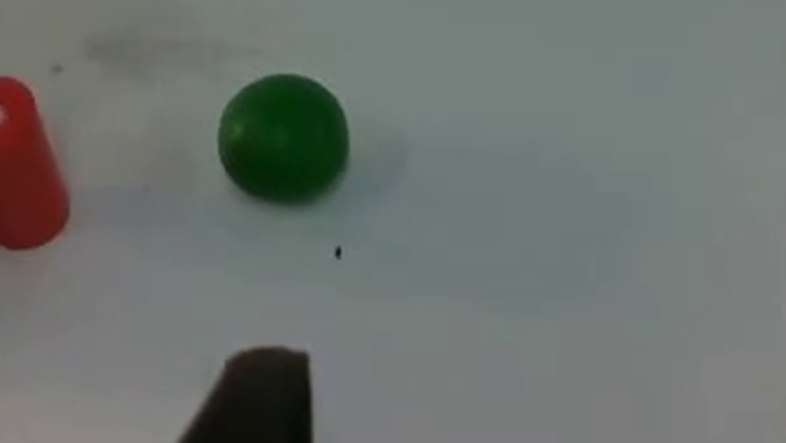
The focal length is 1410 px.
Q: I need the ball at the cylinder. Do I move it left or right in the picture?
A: Left
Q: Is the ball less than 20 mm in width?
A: No
